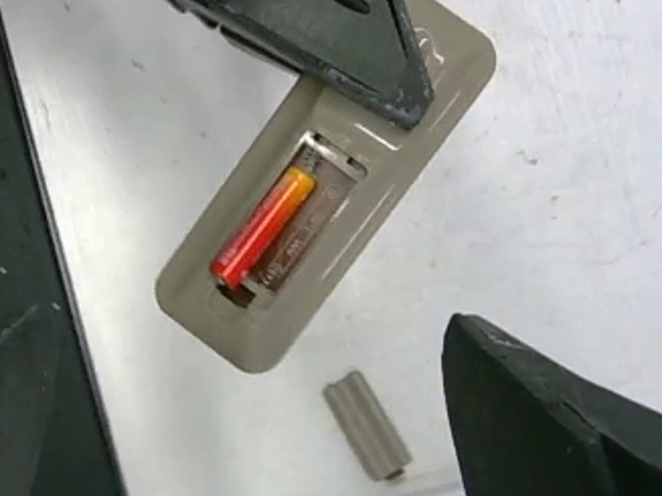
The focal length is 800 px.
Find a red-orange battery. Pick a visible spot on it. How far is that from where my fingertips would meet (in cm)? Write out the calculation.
Where the fingertips would meet: at (245, 330), depth ~ 14.9 cm
Red-orange battery: at (294, 187), depth ~ 24.7 cm
Forward = object depth - fingertip depth = 24.7 - 14.9 = 9.8 cm
Right of the fingertips ~ 1.3 cm
Down from the fingertips ~ -3.2 cm
Distance = sqrt(forward**2 + right**2 + down**2) = sqrt(9.8**2 + 1.3**2 + (-3.2)**2) = 10.4 cm
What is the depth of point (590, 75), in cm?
45.6
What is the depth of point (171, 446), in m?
0.428
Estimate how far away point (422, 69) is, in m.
0.235
